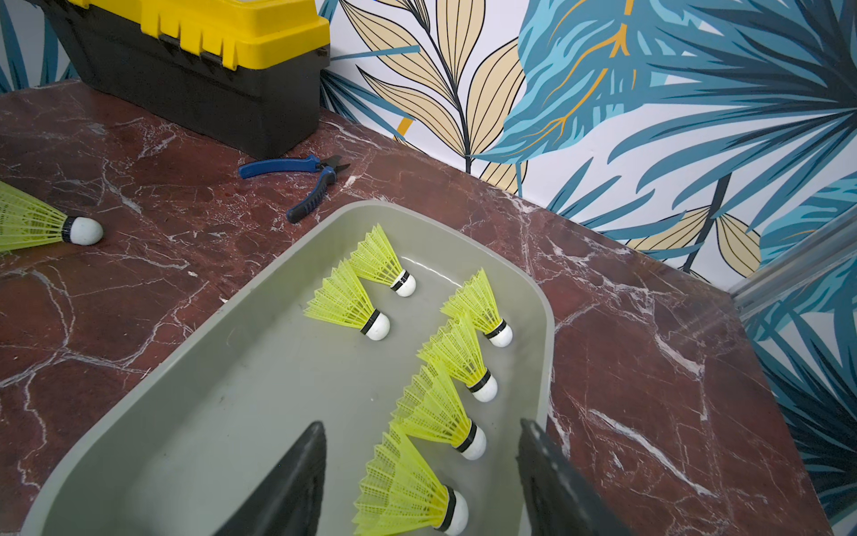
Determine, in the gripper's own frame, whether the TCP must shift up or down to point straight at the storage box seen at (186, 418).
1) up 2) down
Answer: 2
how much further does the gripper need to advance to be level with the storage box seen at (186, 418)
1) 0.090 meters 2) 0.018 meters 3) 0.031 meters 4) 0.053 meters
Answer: 1
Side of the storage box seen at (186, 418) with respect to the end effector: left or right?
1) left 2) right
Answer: 1
